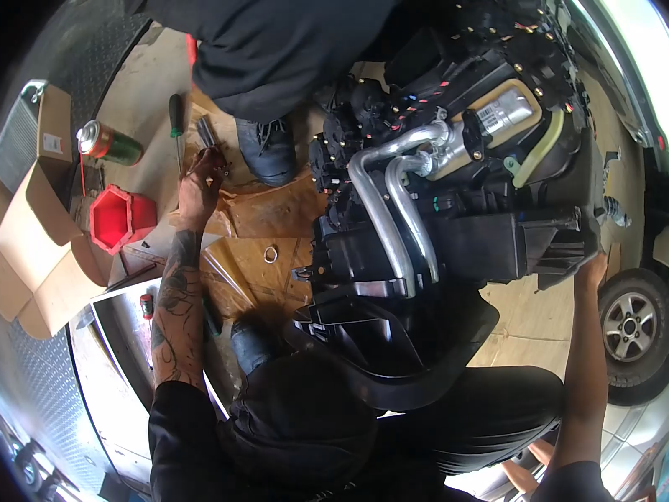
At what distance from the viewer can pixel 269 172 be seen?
48.9 centimetres

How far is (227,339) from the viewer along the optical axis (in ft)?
1.844

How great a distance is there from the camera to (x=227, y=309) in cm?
55.7

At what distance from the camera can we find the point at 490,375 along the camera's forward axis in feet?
1.015

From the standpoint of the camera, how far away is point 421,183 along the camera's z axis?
0.939 feet

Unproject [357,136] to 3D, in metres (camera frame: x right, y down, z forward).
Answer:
(0.025, -0.141, 0.294)

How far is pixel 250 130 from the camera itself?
17.63 inches

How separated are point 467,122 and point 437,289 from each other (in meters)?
0.172

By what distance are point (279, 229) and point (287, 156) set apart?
162mm

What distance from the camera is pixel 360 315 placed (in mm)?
215

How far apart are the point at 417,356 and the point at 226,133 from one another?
1.859 feet

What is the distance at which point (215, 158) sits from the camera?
48.7 centimetres

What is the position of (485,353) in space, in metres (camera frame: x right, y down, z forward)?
(0.557, 0.378, 0.780)

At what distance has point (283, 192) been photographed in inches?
21.57

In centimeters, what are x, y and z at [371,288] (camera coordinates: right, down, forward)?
(3.3, 3.3, 22.7)
